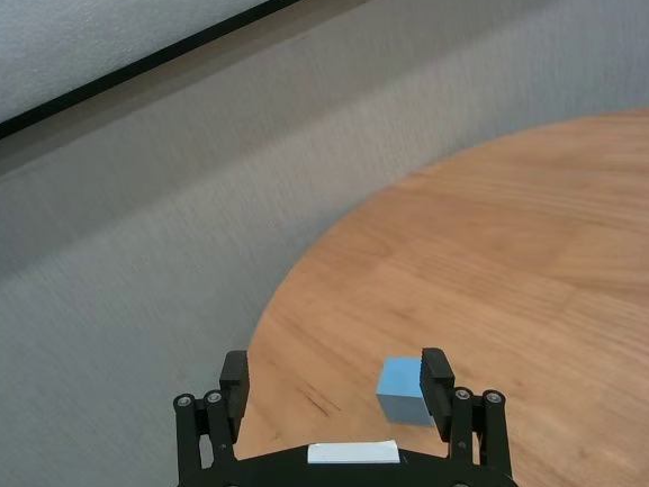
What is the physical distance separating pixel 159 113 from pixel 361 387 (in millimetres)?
324

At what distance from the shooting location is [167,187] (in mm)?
464

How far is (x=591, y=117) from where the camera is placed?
0.526m

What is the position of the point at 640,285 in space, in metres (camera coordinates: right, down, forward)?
(0.219, 0.029, 0.313)

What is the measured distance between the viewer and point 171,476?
61.3cm

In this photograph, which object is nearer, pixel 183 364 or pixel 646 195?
pixel 646 195

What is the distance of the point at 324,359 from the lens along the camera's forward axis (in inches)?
14.22

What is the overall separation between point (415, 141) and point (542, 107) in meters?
0.205

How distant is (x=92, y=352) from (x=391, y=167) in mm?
424

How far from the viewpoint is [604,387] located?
10.40 inches

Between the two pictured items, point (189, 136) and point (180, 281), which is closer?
point (189, 136)

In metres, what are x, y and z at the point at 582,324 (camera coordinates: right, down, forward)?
(0.174, 0.055, 0.304)

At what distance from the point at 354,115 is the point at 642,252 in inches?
12.32

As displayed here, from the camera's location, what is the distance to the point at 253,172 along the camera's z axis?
496 millimetres

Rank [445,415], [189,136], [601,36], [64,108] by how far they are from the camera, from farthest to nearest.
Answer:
[601,36] → [189,136] → [64,108] → [445,415]

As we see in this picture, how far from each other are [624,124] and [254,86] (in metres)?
0.402

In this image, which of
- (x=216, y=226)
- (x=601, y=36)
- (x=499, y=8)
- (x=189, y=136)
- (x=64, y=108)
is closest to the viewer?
(x=64, y=108)

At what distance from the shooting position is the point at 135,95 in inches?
16.52

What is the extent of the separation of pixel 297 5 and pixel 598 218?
0.349 meters

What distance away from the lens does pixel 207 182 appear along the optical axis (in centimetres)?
48.0

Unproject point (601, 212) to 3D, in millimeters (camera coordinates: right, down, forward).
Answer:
(238, -27, 388)

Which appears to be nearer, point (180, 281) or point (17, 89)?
point (17, 89)

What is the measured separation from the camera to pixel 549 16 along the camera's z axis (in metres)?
0.567
